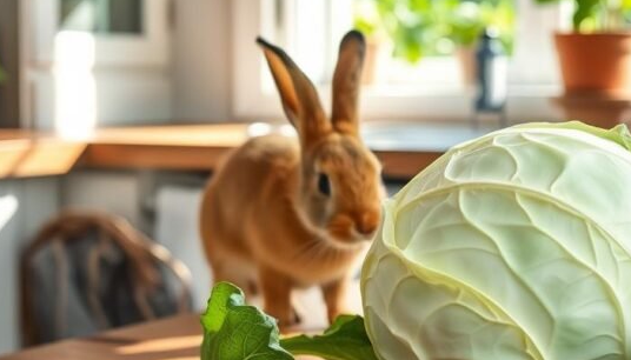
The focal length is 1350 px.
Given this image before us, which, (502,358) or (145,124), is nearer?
(502,358)

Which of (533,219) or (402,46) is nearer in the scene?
(533,219)

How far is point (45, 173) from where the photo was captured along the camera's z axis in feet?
8.34

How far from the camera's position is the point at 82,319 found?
223 centimetres

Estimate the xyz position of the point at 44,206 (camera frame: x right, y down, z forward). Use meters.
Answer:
(-0.52, 0.05, 2.61)

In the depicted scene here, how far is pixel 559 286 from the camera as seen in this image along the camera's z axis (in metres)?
0.54

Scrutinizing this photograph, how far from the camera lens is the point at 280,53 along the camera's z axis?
0.80 metres

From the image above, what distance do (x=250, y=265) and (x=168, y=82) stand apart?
2.36 metres

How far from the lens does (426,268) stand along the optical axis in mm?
564

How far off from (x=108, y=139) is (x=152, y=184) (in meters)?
0.12

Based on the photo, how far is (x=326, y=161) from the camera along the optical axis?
86 centimetres

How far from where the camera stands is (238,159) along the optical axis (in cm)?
100

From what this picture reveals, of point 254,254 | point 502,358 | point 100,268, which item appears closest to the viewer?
point 502,358

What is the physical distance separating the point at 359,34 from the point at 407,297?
28 cm

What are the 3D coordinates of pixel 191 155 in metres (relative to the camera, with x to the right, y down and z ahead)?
(-0.23, -0.04, 2.49)

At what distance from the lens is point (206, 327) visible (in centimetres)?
61

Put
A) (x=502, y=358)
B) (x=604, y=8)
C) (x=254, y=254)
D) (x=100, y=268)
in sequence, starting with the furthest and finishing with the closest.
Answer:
(x=604, y=8) → (x=100, y=268) → (x=254, y=254) → (x=502, y=358)

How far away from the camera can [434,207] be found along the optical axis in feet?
1.91

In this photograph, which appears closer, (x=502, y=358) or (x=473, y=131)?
(x=502, y=358)

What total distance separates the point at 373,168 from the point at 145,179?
70.5 inches

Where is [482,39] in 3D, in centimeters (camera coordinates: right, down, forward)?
(34, -29, 274)

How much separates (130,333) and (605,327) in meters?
0.48

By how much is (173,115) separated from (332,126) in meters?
2.47
